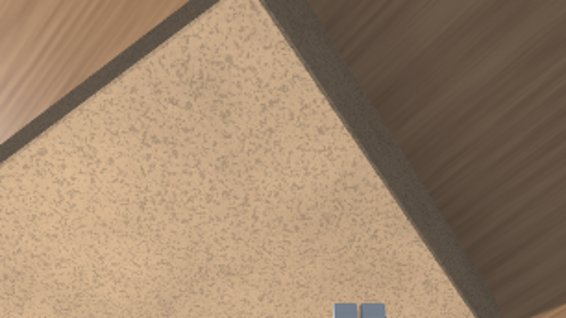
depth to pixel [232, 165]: 136 mm
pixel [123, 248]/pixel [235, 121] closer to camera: pixel [235, 121]
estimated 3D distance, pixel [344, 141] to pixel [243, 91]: 27 mm
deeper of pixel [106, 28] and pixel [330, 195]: pixel [106, 28]
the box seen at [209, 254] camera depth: 150 mm
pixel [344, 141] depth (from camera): 131 mm
